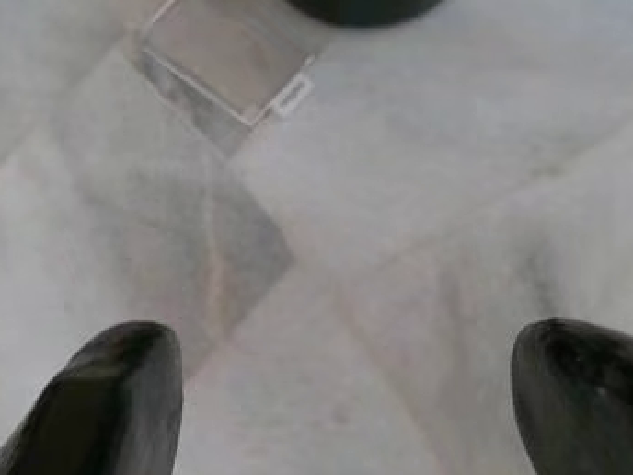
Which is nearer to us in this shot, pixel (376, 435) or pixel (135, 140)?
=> Should be pixel (376, 435).
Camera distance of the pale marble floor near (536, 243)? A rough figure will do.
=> That's 0.72 metres.
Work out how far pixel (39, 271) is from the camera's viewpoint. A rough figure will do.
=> Estimated at 0.75 metres.
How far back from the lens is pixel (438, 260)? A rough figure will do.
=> It's 0.72 metres away.
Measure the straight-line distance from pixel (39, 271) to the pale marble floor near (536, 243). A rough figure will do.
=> Around 0.49 metres.
